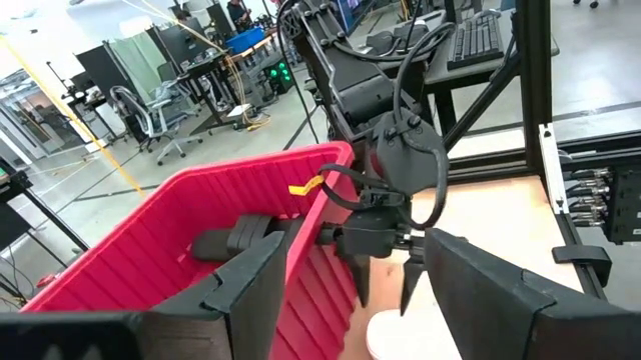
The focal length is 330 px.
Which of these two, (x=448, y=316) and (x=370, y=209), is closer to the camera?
(x=448, y=316)

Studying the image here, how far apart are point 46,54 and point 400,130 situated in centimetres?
690.8

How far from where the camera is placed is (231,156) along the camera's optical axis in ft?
12.251

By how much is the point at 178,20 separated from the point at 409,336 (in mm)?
5039

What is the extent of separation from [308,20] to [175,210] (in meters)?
0.513

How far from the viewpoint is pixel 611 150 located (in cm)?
58.8

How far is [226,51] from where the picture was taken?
14.541 feet

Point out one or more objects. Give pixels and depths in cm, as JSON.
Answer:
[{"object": "pink-white slide", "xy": [391, 335], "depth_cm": 42.2}, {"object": "bin", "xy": [180, 250], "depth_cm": 72.5}]

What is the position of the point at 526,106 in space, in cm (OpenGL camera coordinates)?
(35.2, 13.3, -55.7)

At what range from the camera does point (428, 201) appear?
66.6 centimetres

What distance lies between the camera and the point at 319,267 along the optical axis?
0.419m

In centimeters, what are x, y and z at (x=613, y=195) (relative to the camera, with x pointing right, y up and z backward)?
(53.6, -2.2, -59.2)

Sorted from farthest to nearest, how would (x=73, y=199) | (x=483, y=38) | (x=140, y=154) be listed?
(x=140, y=154) → (x=73, y=199) → (x=483, y=38)

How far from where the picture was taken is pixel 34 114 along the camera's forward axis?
17.092 ft

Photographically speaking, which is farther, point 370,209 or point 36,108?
point 36,108

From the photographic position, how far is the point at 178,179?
2.359 feet

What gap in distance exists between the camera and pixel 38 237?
3671mm

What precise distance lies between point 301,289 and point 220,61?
4608 mm
